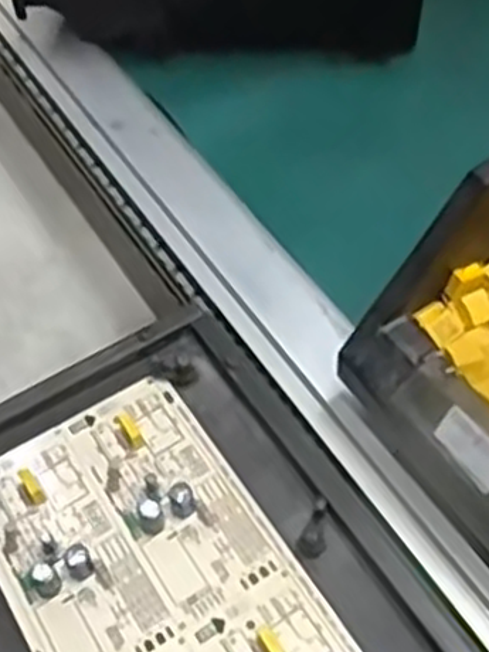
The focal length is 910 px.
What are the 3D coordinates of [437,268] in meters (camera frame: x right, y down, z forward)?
(0.076, -0.023, 0.359)

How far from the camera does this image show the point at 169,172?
50.6cm

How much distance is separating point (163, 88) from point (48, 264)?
0.144 metres

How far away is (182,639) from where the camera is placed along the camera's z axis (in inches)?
13.87

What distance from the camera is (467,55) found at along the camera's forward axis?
1.890 ft

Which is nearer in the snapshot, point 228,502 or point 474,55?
point 228,502

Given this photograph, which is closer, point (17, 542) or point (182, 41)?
point (17, 542)

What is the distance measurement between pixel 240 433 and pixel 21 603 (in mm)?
115

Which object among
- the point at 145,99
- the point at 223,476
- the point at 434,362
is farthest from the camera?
the point at 145,99

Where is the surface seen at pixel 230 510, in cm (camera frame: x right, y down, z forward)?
(-0.6, 7.7, 38.4)

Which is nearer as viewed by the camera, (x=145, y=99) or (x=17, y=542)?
(x=17, y=542)

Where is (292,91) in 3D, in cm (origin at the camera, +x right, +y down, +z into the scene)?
(2.9, -14.1, 54.2)

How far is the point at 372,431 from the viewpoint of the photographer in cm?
39.7

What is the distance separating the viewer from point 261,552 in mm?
373

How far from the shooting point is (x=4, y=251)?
0.624m

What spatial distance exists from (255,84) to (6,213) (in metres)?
0.217

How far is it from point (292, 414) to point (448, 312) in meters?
0.092

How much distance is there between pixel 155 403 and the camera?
41.6 cm

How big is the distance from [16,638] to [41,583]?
0.074 ft

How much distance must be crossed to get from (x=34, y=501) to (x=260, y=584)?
10.1 cm

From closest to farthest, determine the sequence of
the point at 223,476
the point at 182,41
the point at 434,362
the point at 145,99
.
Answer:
the point at 434,362 < the point at 223,476 < the point at 145,99 < the point at 182,41

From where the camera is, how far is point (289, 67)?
55.7 centimetres

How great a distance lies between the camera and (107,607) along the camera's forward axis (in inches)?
14.23
